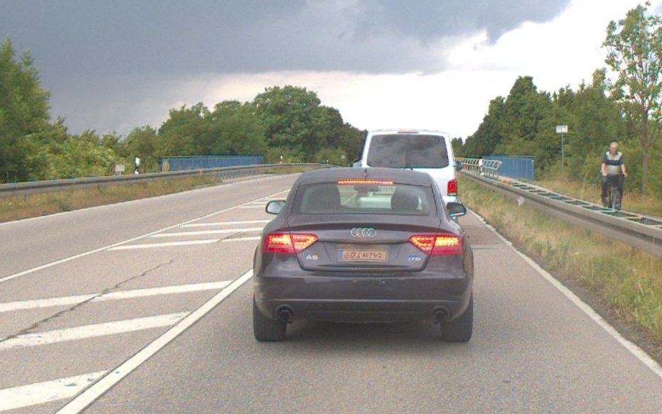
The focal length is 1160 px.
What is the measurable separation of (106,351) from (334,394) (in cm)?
225

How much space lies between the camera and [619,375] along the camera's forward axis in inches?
317

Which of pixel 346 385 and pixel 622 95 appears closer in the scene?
pixel 346 385

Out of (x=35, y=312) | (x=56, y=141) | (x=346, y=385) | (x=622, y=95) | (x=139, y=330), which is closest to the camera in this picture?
(x=346, y=385)

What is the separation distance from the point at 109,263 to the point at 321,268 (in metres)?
8.35

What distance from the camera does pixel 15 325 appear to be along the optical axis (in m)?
10.6

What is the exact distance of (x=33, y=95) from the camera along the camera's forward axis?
3847 centimetres

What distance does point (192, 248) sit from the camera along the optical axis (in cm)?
1925

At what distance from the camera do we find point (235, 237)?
71.9 ft

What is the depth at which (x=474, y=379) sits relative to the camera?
8.01 meters

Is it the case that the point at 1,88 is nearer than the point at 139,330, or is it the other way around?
the point at 139,330

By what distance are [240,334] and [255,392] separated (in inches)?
97.2

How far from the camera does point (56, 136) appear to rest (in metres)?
47.5

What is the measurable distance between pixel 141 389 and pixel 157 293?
539 centimetres

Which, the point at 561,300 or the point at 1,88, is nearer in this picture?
the point at 561,300

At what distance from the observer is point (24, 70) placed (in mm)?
38386

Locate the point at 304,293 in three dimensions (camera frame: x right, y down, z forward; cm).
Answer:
(-19, 62, 878)

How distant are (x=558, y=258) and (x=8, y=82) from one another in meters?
26.1

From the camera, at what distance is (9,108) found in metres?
38.1

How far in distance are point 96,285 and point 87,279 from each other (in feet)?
2.71

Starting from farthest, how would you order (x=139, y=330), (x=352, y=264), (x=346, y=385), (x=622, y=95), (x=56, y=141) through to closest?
(x=56, y=141)
(x=622, y=95)
(x=139, y=330)
(x=352, y=264)
(x=346, y=385)

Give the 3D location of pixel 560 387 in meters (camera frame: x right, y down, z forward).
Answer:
(1.54, 1.16, 7.72)

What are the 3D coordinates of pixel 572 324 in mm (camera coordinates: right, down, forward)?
(2246, 1041, 10687)
